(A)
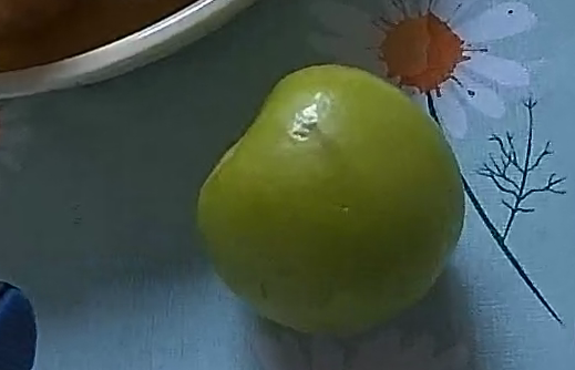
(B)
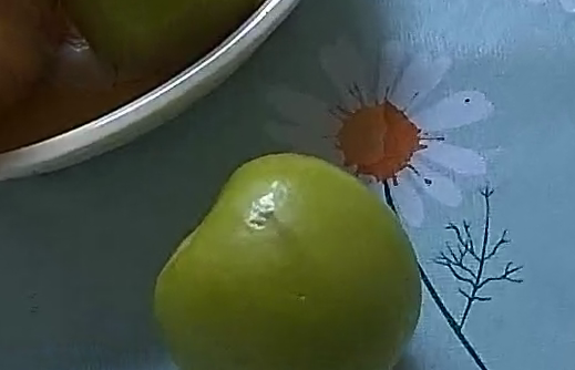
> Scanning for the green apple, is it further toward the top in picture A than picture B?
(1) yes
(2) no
1
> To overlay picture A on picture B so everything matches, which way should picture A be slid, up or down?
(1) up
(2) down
2
